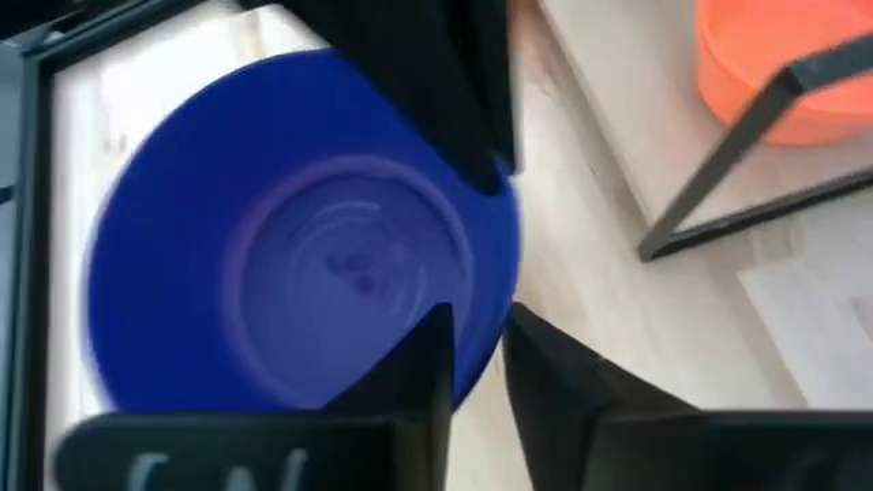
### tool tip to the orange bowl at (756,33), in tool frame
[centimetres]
17.0 cm right, 8.7 cm up and 18.1 cm forward in the gripper frame.

